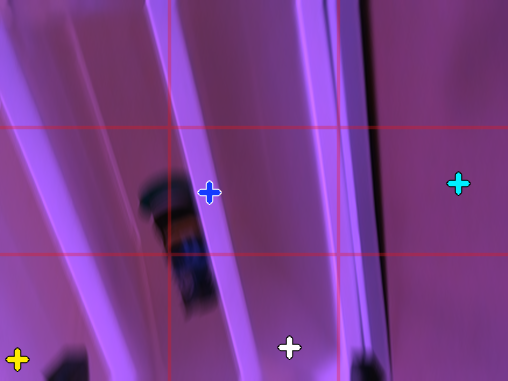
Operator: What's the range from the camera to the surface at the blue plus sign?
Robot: 21.5 centimeters from the camera.
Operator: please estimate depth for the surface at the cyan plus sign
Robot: About 18.2 centimeters from the camera.
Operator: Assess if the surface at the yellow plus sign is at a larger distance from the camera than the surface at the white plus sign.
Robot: No.
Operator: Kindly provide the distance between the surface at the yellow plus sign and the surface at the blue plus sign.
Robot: Around 14.6 centimeters, point to point.
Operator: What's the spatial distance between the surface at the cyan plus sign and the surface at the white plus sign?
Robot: About 20.1 centimeters apart.
